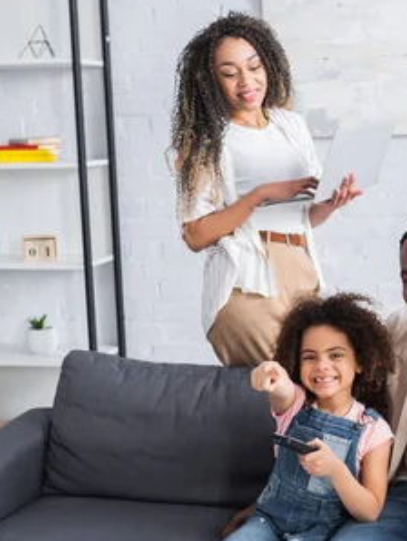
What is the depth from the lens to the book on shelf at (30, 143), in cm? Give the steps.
Edges: (7, 141), (60, 145)
True span across the view ≈ 18.4 cm
Span in the image = √((60 - 7)² + (145 - 141)²) = 53 px
Focal length ≈ 1210 px
Distance from the camera = focal length · true span / span in the image = 1210 · 18.4 / 53 = 420.1 cm
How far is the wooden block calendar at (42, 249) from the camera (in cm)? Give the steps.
Edges: (22, 249), (57, 249)
True span across the view ≈ 12.9 cm
Span in the image = 57 - 22 = 35 px
Distance from the camera = focal length · true span / span in the image = 1210 · 12.9 / 35 = 446.0 cm
